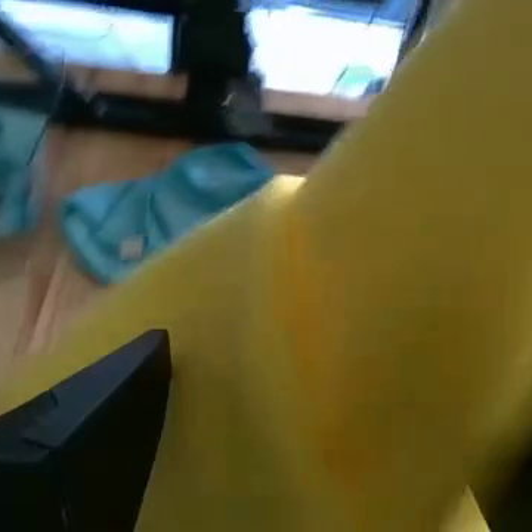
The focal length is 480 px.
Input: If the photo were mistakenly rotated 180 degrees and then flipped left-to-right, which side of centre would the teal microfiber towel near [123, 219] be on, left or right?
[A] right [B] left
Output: B
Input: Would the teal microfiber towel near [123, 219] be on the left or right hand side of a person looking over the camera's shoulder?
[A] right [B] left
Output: B
